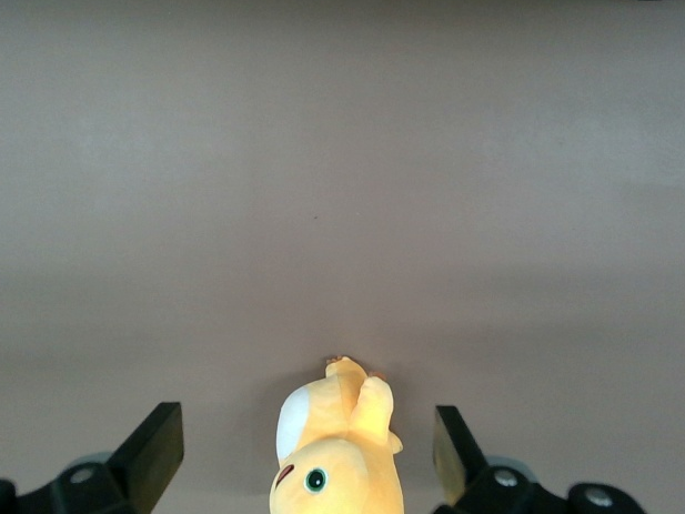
> what is distance of the spot at <565, 80> to the camera
Measure in m. Roughly is fine. Format: JSON
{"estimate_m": 0.50}
> what is distance of the spot at <475, 214> to the camera
Measure in m. Roughly is fine. Format: JSON
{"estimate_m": 0.52}
> what is distance of the spot at <545, 248> to the camera
Measure in m. Roughly is fine. Format: JSON
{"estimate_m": 0.53}
> what is distance of the spot at <496, 342> to the camera
Measure in m. Roughly is fine. Format: JSON
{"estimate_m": 0.54}
> what is distance of the spot at <111, 348> to the camera
Measure in m. Roughly is fine. Format: JSON
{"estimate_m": 0.55}
> what is distance of the spot at <243, 344> to the camera
Measure in m. Roughly is fine. Format: JSON
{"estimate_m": 0.55}
> Tell me the distance from the viewpoint to the spot at <269, 264>. Measure in m. Roughly is fine. Format: JSON
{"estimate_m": 0.53}
> Let me check the distance from the spot at <269, 264> to the spot at <545, 248>. Measure in m. Roughly is fine. Format: JSON
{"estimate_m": 0.33}
